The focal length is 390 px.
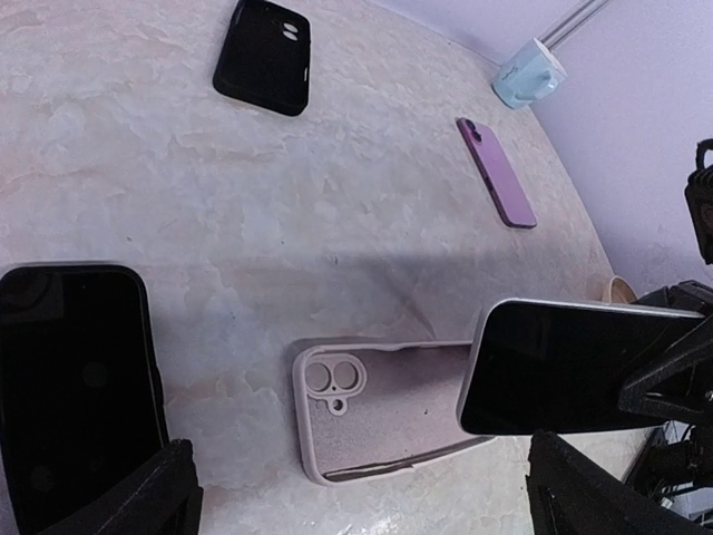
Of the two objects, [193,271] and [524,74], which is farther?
[524,74]

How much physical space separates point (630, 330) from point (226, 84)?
0.290 m

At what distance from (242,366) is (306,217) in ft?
0.347

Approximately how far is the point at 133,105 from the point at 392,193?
0.670 feet

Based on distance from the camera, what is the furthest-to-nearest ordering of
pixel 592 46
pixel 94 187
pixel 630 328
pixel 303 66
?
pixel 592 46, pixel 303 66, pixel 94 187, pixel 630 328

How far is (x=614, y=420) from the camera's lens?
16.3cm

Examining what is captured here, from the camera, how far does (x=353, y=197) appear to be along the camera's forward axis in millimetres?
282

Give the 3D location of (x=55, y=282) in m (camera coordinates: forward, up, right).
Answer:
(0.140, -0.006, -0.135)

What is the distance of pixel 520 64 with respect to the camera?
523 millimetres

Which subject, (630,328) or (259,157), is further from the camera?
(259,157)

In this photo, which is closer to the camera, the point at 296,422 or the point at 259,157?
the point at 296,422

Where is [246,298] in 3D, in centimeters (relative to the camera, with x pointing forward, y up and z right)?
(20.4, -1.6, -5.9)

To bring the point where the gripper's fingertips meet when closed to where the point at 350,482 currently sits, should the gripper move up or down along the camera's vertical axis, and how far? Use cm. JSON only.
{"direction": "down", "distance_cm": 6.1}

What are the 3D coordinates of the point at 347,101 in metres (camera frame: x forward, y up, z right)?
(0.331, 0.148, -0.010)

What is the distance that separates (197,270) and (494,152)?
38.2 cm

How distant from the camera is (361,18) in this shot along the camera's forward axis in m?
0.434

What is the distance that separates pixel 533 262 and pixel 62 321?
1.354 ft

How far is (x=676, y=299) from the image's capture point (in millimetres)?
189

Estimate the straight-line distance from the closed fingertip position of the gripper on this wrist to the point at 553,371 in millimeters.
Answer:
105

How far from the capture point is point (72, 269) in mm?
147

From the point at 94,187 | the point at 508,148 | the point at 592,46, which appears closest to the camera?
the point at 94,187

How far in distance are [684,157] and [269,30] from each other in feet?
2.231

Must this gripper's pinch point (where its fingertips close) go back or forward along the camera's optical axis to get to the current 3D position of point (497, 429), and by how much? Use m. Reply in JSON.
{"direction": "forward", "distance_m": 0.072}

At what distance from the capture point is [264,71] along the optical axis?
27.8cm

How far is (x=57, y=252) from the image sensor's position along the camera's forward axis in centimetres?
15.4

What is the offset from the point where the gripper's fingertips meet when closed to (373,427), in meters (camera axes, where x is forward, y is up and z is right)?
(0.119, -0.040, 0.008)

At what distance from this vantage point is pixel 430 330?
0.889ft
